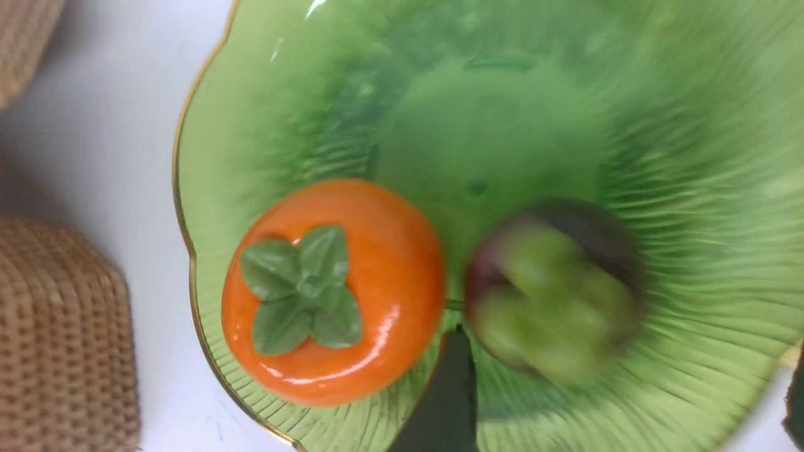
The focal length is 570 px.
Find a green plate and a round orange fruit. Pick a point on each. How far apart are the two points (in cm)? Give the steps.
Green plate: pixel (502, 94), depth ≈ 23.9 cm
Round orange fruit: pixel (377, 295), depth ≈ 19.5 cm
Gap across the image ≈ 9.4 cm
Depth gap = 23.9 - 19.5 = 4.4 cm
Distance = √(gap across the image² + depth gap²) = √(9.4² + 4.4²) = 10.4 cm
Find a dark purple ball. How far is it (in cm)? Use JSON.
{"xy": [552, 288], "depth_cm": 16.5}
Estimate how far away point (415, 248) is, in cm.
19.8
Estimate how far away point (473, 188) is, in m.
0.242
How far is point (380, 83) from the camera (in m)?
0.257
